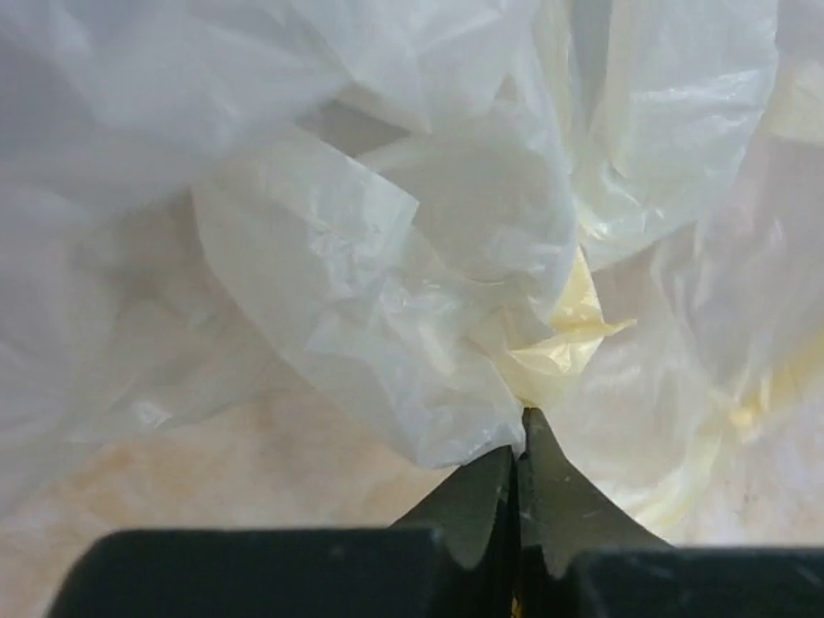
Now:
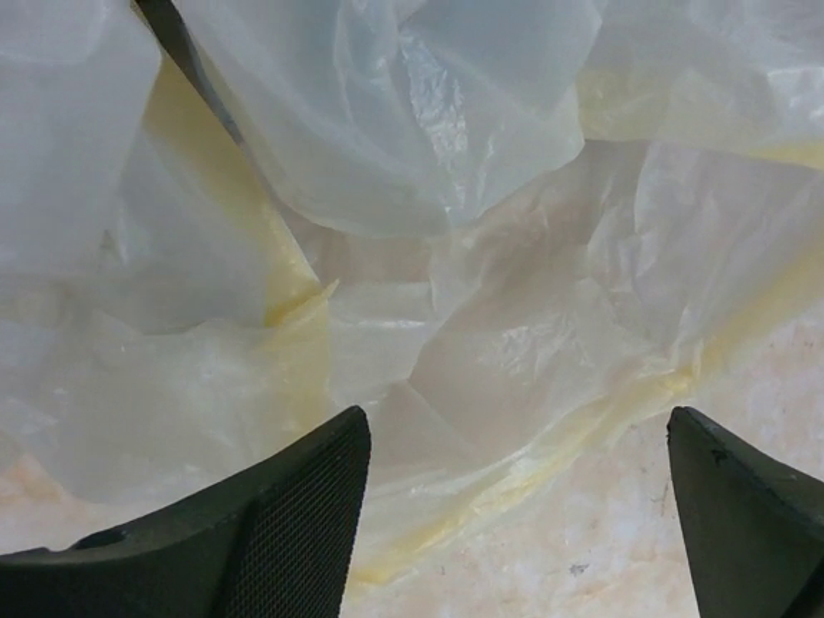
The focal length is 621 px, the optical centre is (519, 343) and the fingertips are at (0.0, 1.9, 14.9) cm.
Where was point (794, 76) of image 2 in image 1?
out of view
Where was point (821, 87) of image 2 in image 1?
out of view
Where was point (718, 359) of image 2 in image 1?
[790, 386]
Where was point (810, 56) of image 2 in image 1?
out of view
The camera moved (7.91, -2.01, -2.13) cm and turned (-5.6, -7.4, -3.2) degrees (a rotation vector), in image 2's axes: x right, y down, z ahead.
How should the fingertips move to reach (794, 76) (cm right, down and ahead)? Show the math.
Same point in image 1: out of view, so can't triangulate
Estimated depth ≈ 19.4 cm
Right of the camera = (x − centre x) × depth / focal length = (794 − 519) × 19.4 / 621 = 8.6 cm
Down from the camera = (y − centre y) × depth / focal length = (76 − 343) × 19.4 / 621 = -8.3 cm
From the fingertips = (right, down, depth) − fingertips = (8.6, -8.3, 19.4) − (0.0, 1.9, 14.9) = (8.6, -10.2, 4.5) cm
Between the fingers? no
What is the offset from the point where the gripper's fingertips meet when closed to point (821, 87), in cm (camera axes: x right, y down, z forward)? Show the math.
Same point in image 1: out of view, so can't triangulate
Estimated depth ≈ 19.5 cm
Right of the camera = (x − centre x) × depth / focal length = (821 − 519) × 19.5 / 621 = 9.5 cm
Down from the camera = (y − centre y) × depth / focal length = (87 − 343) × 19.5 / 621 = -8.0 cm
From the fingertips = (right, down, depth) − fingertips = (9.5, -8.0, 19.5) − (0.0, 1.9, 14.9) = (9.5, -9.9, 4.6) cm
Between the fingers? no
